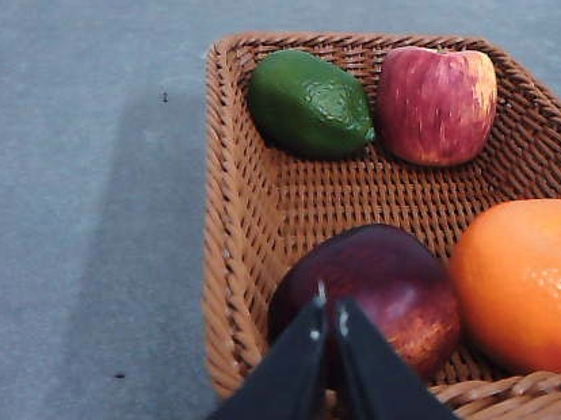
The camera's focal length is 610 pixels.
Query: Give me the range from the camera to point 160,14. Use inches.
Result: Approximately 24.0 inches.
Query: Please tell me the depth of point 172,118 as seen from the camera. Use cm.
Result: Approximately 43.6 centimeters.
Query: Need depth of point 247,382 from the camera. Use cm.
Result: Approximately 9.4 centimeters.
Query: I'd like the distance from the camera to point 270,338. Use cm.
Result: Approximately 22.1 centimeters.
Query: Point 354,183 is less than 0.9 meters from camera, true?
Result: Yes.
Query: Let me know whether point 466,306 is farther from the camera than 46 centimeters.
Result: No.
